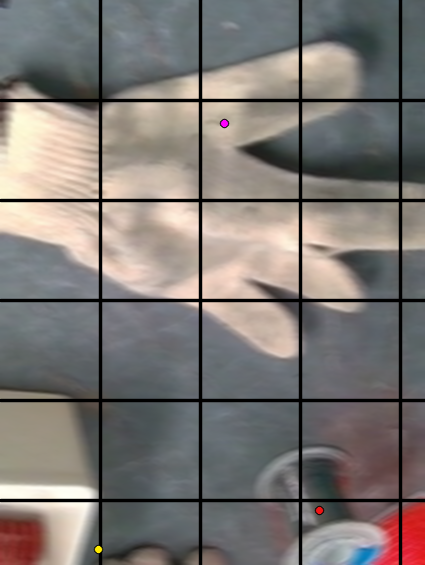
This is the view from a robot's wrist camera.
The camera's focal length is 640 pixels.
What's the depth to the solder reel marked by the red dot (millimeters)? Looks like 400 millimeters.
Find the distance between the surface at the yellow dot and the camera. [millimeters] Roughly 439 millimeters from the viewpoint.
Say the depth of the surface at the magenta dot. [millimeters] It's about 276 millimeters away.
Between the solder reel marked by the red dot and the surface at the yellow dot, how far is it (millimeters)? My estimate is 159 millimeters.
